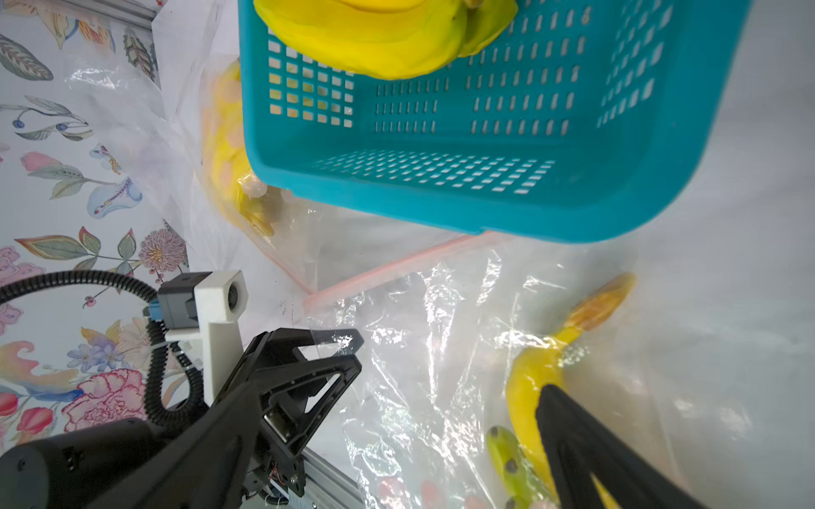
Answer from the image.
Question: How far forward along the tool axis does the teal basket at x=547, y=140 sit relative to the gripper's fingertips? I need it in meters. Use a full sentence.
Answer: The fingertips would draw even with the teal basket at x=547, y=140 after a forward move of 0.14 meters.

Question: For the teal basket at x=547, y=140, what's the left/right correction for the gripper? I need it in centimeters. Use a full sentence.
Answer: Compared with the fingertips, the teal basket at x=547, y=140 sits off to the side by 10 centimeters right.

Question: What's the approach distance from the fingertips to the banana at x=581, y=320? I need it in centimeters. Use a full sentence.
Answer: Along where the gripper points, the separation between its tips and the banana at x=581, y=320 is 8 centimeters.

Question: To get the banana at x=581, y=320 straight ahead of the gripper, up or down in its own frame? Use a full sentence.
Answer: In the gripper's frame, the vertical direction toward the banana at x=581, y=320 is down.

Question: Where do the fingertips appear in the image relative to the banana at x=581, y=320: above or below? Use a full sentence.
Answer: The fingertips appear below the banana at x=581, y=320 in the image.

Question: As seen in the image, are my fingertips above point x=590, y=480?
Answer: Yes.

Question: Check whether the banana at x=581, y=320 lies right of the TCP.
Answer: yes

